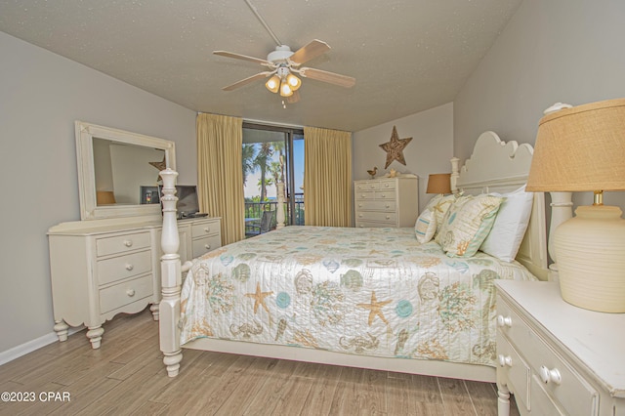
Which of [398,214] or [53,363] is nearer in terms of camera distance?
[53,363]

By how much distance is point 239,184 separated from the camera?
404cm

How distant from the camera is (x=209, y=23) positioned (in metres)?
1.92

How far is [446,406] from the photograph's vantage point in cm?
143

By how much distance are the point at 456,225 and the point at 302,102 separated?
2470 millimetres

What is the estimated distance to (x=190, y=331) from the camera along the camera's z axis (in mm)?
1733

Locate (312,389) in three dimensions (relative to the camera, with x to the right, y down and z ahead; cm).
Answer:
(0, 102, 159)

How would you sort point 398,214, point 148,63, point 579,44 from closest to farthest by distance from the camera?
1. point 579,44
2. point 148,63
3. point 398,214

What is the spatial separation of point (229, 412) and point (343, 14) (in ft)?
7.99

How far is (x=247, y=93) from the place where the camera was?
3121 mm

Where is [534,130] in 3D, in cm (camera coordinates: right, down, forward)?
(142, -49, 180)

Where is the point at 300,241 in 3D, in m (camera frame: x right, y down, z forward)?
(-0.10, 0.27, 2.26)

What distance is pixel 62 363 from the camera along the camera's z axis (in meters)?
1.91

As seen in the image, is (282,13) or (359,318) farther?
(282,13)

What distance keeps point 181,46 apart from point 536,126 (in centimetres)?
256

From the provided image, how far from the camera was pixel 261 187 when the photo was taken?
439 cm

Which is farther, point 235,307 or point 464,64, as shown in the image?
point 464,64

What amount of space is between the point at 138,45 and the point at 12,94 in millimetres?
923

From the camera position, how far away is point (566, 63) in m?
1.47

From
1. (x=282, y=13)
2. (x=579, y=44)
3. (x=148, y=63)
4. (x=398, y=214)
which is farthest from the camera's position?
(x=398, y=214)

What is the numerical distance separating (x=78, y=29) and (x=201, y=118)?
184 centimetres

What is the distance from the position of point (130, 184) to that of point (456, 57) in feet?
10.9

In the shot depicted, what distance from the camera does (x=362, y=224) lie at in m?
4.51
